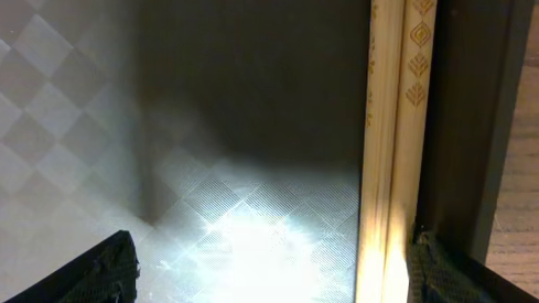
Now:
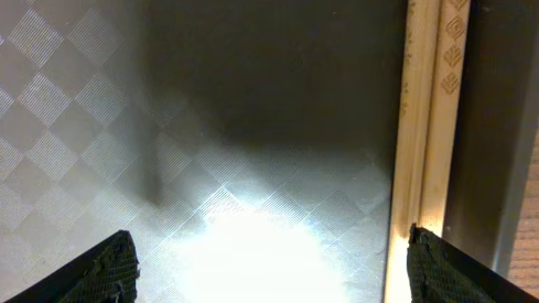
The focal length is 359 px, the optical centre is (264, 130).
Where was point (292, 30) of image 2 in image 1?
[250, 35]
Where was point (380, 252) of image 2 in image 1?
[350, 267]
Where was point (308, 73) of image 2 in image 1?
[268, 81]
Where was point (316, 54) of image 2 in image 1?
[276, 61]
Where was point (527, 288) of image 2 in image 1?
out of view
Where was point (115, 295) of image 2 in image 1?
on the gripper
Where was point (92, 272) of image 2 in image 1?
on the gripper
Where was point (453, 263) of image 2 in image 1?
on the gripper
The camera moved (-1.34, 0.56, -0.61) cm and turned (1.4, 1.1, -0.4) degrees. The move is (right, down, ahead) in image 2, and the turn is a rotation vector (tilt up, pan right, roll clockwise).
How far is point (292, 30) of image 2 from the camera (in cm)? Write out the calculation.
Match in image 1: (250, 35)
Lens distortion: small
Corrected for the turn = (250, 35) rotated by (-1.4, -1.1, 0.4) degrees = (244, 44)
Disparity in x = 244 - 292 = -48 px
Pixels from centre = 244 - 264 = -20 px
Depth = (focal length · move right - pixels from centre · move ahead) / disparity = (359 · (-1.34) - (-20) · (-0.61)) / (-48) = (-481.06 - 12.2) / (-48) = -493.26 / (-48) = 10.3 cm
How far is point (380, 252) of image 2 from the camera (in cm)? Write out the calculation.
Match in image 1: (350, 267)
Lens distortion: small
Corrected for the turn = (350, 267) rotated by (-1.4, -1.1, 0.4) degrees = (343, 277)
Disparity in x = 343 - 380 = -37 px
Pixels from centre = 343 - 264 = 79 px
Depth = (focal length · move right - pixels from centre · move ahead) / disparity = (359 · (-1.34) - 79 · (-0.61)) / (-37) = (-481.06 - (-48.19)) / (-37) = -432.87 / (-37) = 11.7 cm
